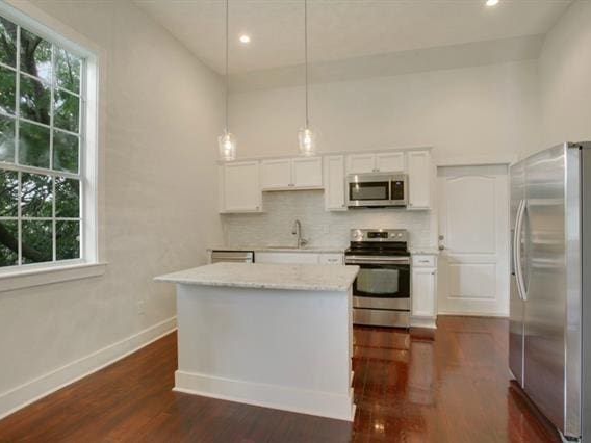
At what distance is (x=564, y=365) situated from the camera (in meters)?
1.84

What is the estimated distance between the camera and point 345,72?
447 centimetres

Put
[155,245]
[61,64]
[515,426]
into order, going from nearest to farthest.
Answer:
[515,426] → [61,64] → [155,245]

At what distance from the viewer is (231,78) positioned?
4871mm

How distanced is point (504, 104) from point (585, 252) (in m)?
3.14

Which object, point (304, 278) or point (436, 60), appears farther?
point (436, 60)

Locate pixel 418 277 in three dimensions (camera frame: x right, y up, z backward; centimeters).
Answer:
(154, -69, -384)

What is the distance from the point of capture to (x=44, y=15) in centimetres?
237

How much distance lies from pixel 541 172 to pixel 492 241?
2495 millimetres

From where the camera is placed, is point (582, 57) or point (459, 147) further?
point (459, 147)

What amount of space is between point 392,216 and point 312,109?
6.70 feet

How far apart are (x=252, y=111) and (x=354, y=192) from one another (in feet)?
7.28

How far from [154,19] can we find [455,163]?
163 inches

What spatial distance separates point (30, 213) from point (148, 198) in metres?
1.14

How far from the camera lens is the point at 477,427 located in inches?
77.8

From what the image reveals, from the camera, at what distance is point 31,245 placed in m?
2.41

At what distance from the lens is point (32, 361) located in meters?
2.31

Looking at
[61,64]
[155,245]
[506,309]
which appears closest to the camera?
[61,64]

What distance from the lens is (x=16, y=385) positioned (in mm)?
2200

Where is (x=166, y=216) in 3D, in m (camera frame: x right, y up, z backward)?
(-1.55, 0.06, -3.73)

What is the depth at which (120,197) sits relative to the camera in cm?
305

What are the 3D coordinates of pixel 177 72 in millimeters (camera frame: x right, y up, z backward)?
(-1488, 1883, -3894)
